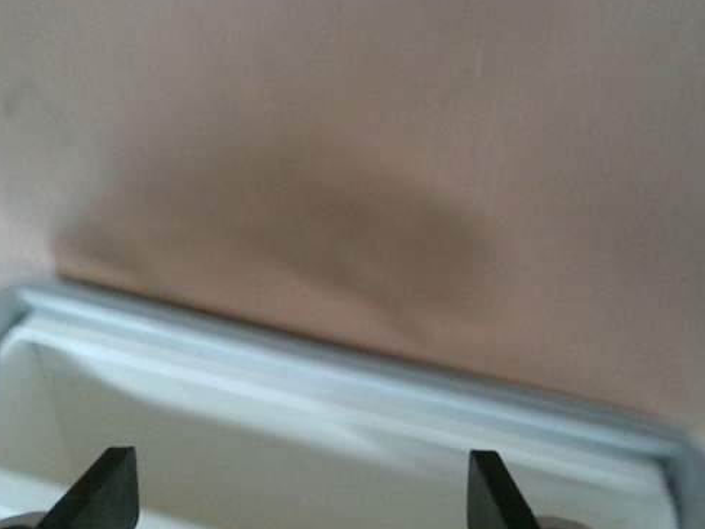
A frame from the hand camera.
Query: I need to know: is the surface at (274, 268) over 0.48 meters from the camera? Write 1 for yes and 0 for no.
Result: 0
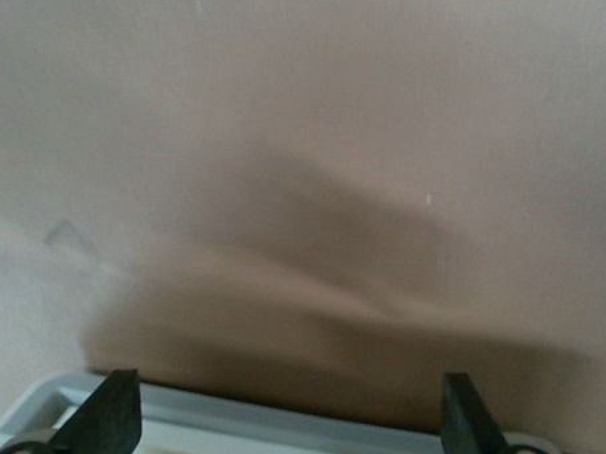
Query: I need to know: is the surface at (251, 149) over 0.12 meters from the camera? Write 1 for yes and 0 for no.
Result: 1
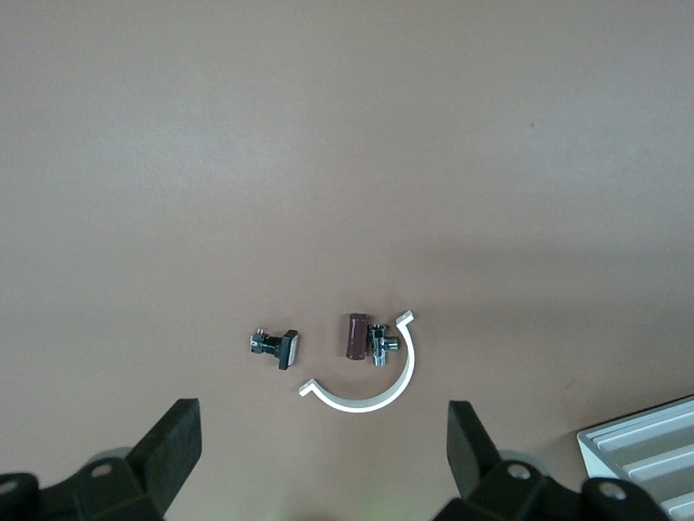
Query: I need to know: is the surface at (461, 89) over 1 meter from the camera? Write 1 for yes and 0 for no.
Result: 0
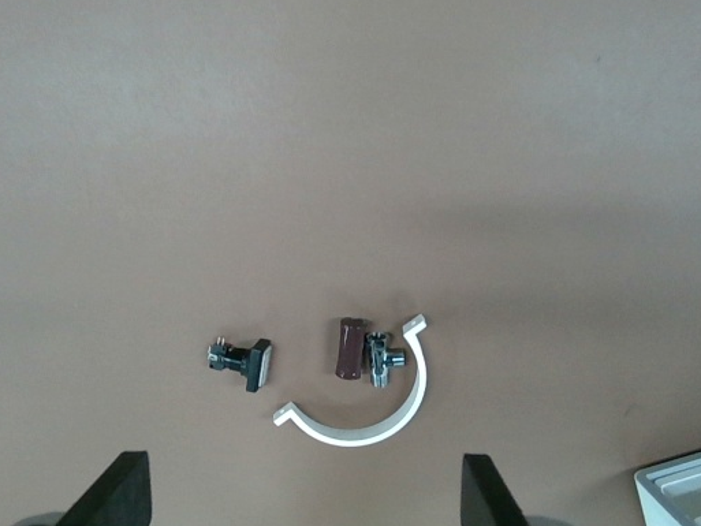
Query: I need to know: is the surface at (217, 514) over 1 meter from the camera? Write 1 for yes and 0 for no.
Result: 0
